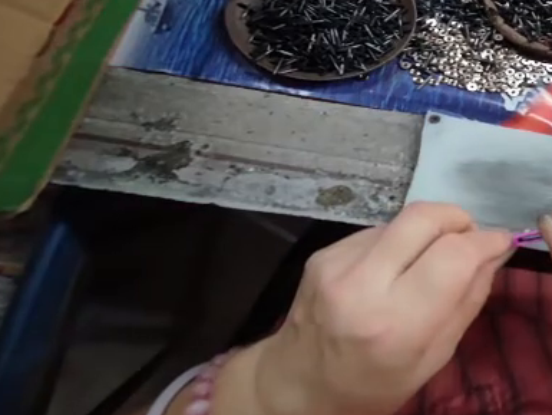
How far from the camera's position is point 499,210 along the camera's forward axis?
10.80 inches

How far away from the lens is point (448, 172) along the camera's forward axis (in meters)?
0.28

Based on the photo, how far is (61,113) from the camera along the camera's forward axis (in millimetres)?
309

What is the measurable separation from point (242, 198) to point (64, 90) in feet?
0.40

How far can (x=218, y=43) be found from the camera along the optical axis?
0.990 ft

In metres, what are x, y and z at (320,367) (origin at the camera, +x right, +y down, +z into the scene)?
(0.019, 0.071, 0.198)

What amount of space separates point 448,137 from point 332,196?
0.09 m

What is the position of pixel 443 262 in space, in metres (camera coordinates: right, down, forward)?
(0.059, 0.029, 0.175)

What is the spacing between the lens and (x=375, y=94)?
11.25 inches

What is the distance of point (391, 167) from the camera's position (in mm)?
293

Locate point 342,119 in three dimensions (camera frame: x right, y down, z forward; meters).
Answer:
(0.036, -0.068, 0.296)

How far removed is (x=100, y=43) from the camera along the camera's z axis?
29.9 centimetres

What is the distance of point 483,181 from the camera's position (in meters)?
0.27

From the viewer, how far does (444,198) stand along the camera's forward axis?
0.28 meters
